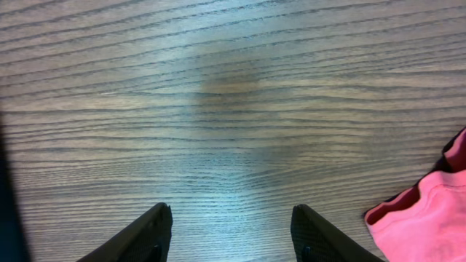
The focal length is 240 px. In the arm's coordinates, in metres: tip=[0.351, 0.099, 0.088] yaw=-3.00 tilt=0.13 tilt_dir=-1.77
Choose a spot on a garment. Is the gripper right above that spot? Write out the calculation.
Garment: pixel (416, 222)
Going straight down, the gripper lands at: (226, 138)
Offset right in the picture ≈ 0.162 m
Offset up in the picture ≈ -0.073 m
Picture right, in the arm's axes = (cos(yaw), sin(yaw)) = (cos(-3.00), sin(-3.00)) = (-0.990, -0.141)
Picture up, in the arm's axes = (-sin(yaw), cos(yaw)) = (0.141, -0.990)
Move = offset right × picture right + offset up × picture up = 0.162 × (-0.990, -0.141) + (-0.073) × (0.141, -0.990) = (-0.171, 0.049) m
Goal = tip + move = (0.351, 0.099) + (-0.171, 0.049) = (0.180, 0.148) m
Distance to move = √((-0.171)² + 0.049²) = 0.178 m
Lined up (within 0.02 m)? 0.178 ≥ 0.02, so no
